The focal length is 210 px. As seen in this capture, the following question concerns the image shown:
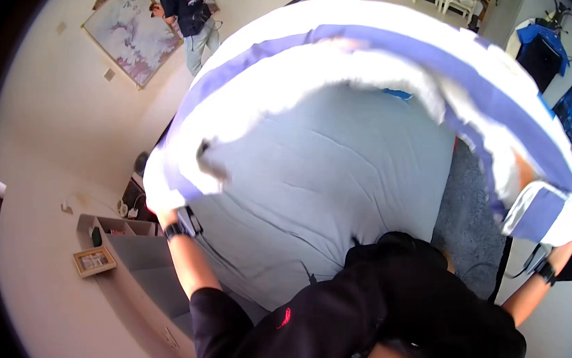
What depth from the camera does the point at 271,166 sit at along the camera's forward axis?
113.6cm

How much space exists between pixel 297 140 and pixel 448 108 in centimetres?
80.8

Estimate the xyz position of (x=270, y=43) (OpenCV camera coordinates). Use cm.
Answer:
(-3.7, -25.9, 34.4)

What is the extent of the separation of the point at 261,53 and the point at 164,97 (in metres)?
1.710

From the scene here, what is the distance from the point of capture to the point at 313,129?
3.643 feet

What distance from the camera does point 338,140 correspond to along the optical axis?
106.5 centimetres

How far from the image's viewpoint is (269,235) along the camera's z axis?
0.994m

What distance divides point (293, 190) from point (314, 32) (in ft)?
2.736

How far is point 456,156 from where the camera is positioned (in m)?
1.196

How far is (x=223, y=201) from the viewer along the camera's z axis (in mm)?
1150

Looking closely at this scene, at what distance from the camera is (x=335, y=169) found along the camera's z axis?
3.414 feet

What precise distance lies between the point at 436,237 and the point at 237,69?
1.500 meters

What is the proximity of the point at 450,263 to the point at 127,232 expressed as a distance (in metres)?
1.831

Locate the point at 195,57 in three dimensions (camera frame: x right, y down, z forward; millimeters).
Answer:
(-819, -1072, 1531)

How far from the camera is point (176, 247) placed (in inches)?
15.56

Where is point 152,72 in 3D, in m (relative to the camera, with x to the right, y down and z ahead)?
(-1.278, -1.018, 1.520)

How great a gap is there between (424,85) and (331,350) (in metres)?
0.368

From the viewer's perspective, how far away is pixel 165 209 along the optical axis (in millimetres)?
433
